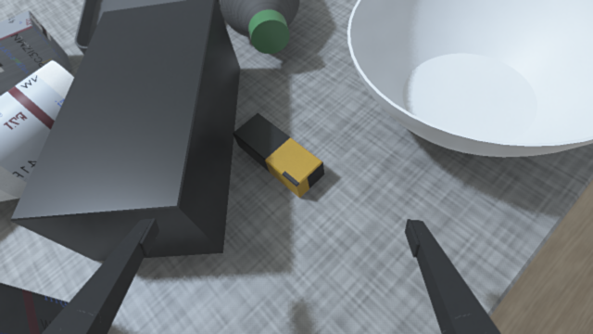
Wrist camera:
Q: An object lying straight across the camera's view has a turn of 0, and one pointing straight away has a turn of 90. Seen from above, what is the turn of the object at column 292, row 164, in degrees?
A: ~45 degrees.
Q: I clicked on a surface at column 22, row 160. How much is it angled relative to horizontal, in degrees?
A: ~76 degrees.
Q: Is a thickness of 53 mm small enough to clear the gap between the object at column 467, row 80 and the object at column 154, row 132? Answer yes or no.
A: Yes.
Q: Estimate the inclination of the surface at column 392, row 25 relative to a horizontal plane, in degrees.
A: ~55 degrees.
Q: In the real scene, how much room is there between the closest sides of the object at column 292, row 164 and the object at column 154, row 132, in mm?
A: ~4 mm.
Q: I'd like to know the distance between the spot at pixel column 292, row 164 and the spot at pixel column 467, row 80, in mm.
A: ~147 mm.
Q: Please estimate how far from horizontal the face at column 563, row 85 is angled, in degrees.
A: ~49 degrees.
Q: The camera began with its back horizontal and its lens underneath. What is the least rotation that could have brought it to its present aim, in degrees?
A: ~33 degrees.
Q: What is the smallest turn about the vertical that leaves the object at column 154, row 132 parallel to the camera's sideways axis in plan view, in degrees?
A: ~89 degrees.
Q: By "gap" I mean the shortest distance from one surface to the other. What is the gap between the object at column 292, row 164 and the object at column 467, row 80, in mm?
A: ~49 mm.
